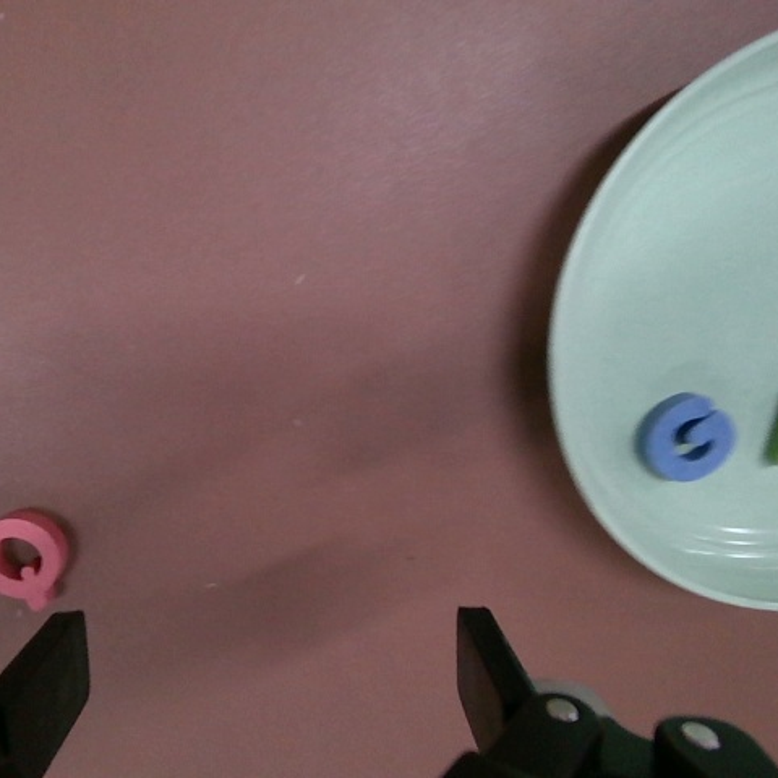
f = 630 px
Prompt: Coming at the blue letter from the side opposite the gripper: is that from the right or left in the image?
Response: Right.

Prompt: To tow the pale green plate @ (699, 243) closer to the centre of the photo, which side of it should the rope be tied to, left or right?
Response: Left.

